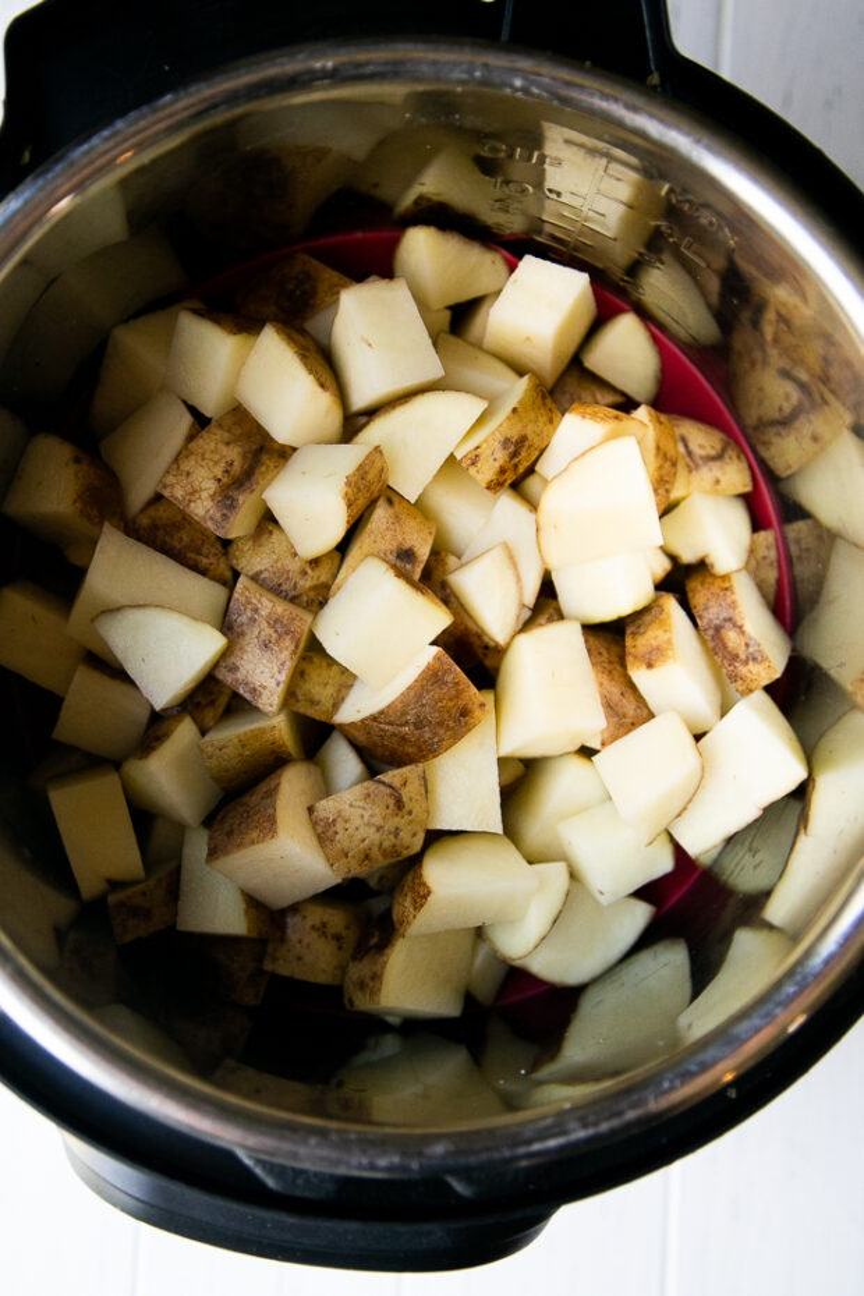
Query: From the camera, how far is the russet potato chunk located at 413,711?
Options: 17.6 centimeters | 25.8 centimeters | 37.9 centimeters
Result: 37.9 centimeters
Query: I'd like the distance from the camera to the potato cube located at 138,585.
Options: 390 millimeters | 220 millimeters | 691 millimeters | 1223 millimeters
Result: 390 millimeters
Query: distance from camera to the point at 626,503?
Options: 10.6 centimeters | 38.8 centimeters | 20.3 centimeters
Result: 38.8 centimeters
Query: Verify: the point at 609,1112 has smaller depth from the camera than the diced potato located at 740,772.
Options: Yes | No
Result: Yes
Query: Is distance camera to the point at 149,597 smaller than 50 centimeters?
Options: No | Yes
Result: Yes
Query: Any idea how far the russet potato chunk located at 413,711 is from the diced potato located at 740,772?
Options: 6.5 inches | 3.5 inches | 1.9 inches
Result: 3.5 inches
